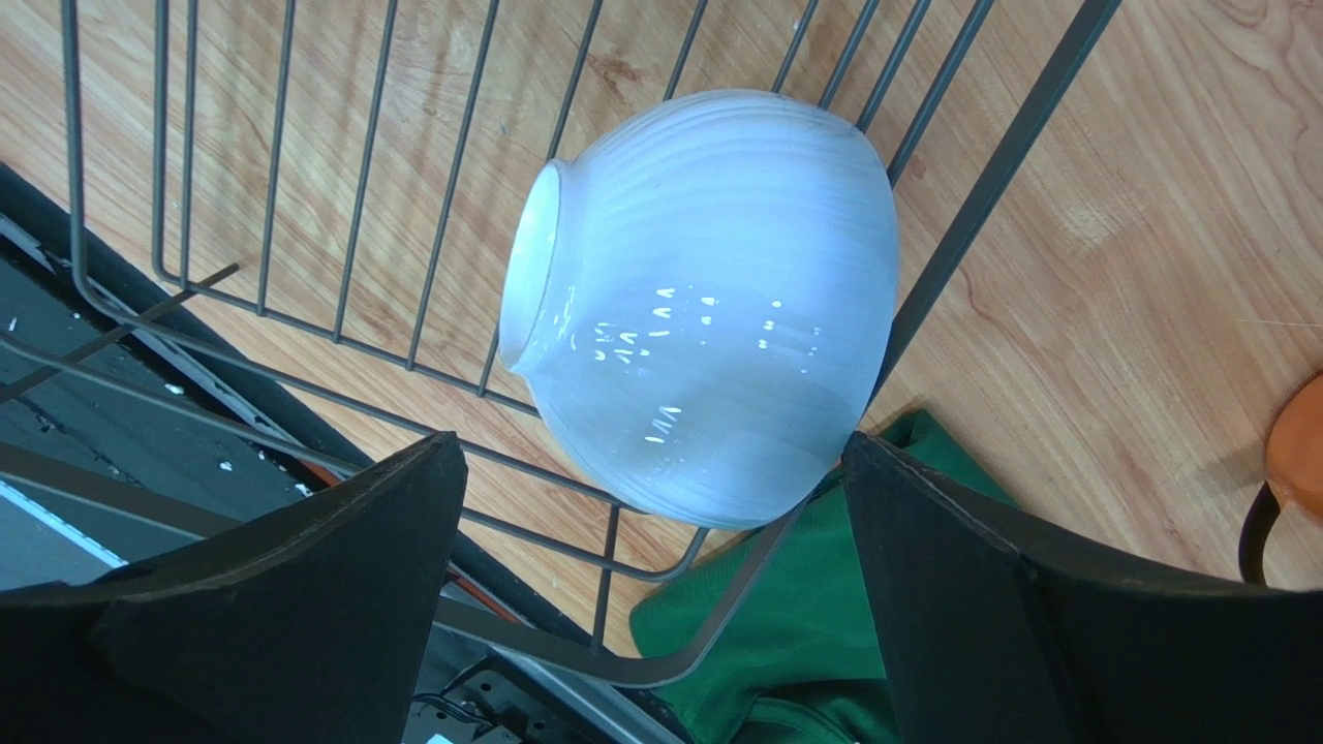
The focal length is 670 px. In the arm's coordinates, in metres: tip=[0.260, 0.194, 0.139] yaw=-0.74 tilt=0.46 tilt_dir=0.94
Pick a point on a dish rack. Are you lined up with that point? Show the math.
Dish rack: at (581, 657)
Spot straight below the gripper: (650, 446)
Gap right in the image ≈ -0.023 m
Gap up in the image ≈ -0.085 m
Image right, in the arm's axes = (cos(yaw), sin(yaw)) = (cos(-0.74), sin(-0.74)) = (0.738, -0.674)
Image up, in the arm's axes = (-sin(yaw), cos(yaw)) = (0.674, 0.738)
Move = gap right * image right + gap up * image up = -0.023 * (0.738, -0.674) + (-0.085) * (0.674, 0.738) = (-0.074, -0.047) m
Goal = tip + move = (0.260, 0.194) + (-0.074, -0.047) = (0.186, 0.147) m
Length of the move = sqrt((-0.074)^2 + (-0.047)^2) = 0.088 m
Lined up (within 0.02 m)? 0.088 >= 0.02, so no
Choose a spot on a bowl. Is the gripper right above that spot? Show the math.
Bowl: at (705, 270)
Spot straight below the gripper: (650, 446)
Gap right in the image ≈ 0.011 m
Gap up in the image ≈ 0.040 m
Image right, in the arm's axes = (cos(yaw), sin(yaw)) = (cos(-0.74), sin(-0.74)) = (0.738, -0.674)
Image up, in the arm's axes = (-sin(yaw), cos(yaw)) = (0.674, 0.738)
Move = gap right * image right + gap up * image up = 0.011 * (0.738, -0.674) + 0.040 * (0.674, 0.738) = (0.035, 0.022) m
Goal = tip + move = (0.260, 0.194) + (0.035, 0.022) = (0.295, 0.216) m
Length of the move = sqrt(0.035^2 + 0.022^2) = 0.041 m
Lined up (within 0.02 m)? 0.041 >= 0.02, so no
